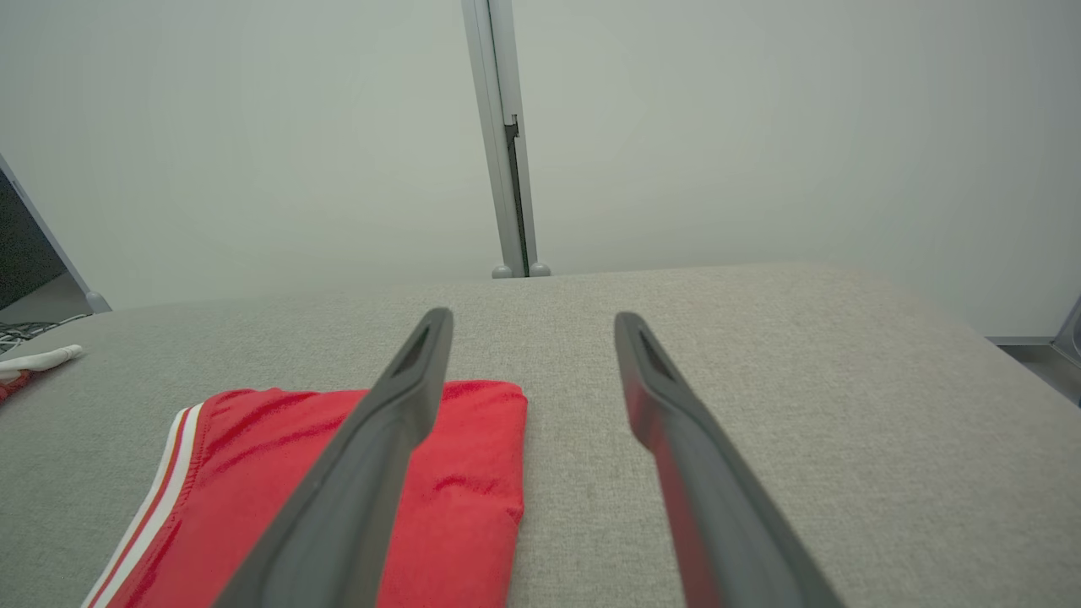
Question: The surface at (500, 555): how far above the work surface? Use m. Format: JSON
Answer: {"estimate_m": 0.020}

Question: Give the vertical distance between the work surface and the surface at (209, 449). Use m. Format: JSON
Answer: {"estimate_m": 0.034}

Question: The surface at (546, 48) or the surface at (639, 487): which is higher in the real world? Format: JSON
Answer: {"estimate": "surface at (546, 48)"}

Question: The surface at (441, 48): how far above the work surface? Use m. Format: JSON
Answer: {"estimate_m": 0.225}

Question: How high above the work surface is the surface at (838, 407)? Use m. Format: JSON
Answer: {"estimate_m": 0.000}

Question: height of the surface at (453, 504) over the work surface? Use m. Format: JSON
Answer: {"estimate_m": 0.025}

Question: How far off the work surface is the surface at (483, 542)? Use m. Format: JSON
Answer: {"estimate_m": 0.024}

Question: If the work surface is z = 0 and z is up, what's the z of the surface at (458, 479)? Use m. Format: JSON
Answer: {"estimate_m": 0.029}

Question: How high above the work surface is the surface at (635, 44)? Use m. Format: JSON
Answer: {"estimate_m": 0.206}

